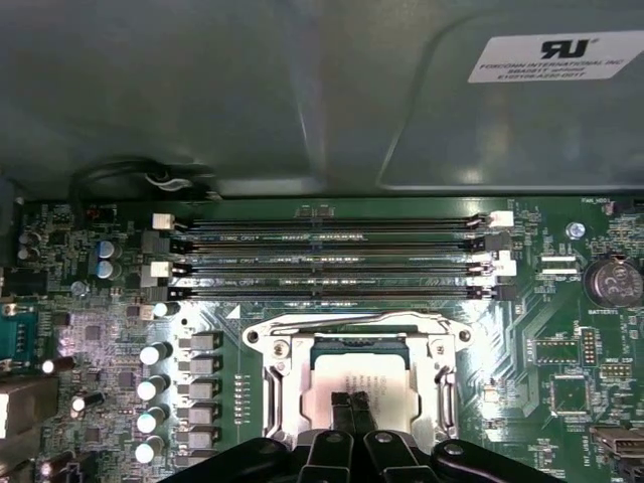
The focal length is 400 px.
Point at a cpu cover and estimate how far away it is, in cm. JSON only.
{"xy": [284, 397], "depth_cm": 17.1}
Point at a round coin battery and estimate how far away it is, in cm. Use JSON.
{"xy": [612, 282], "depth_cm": 17.2}
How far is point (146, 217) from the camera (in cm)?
18.7
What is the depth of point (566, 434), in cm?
17.1
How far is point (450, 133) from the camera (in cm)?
11.8
